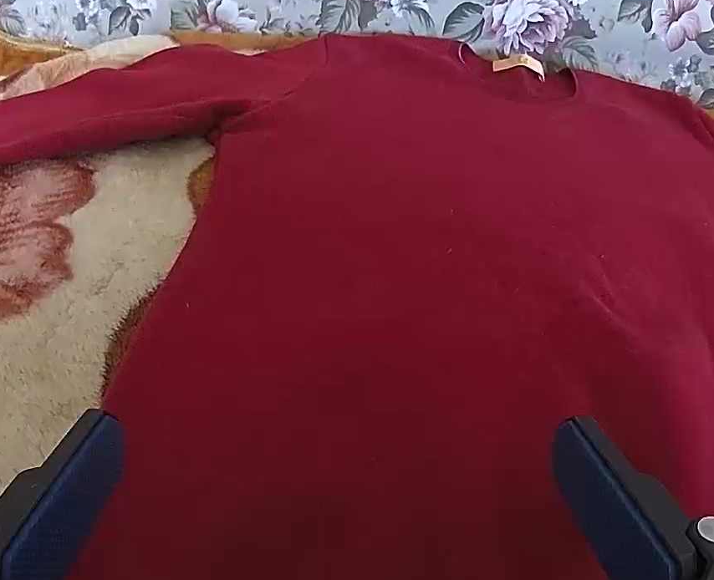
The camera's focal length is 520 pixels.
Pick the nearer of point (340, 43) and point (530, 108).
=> Point (530, 108)
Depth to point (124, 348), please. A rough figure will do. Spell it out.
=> One hundred eighty-six millimetres
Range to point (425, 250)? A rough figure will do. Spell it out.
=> Two hundred fifteen millimetres
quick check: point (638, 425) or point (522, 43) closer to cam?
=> Point (638, 425)
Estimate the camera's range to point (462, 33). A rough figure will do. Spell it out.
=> Four hundred nineteen millimetres
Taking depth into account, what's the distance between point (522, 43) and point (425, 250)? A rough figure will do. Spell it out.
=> Three hundred eighteen millimetres
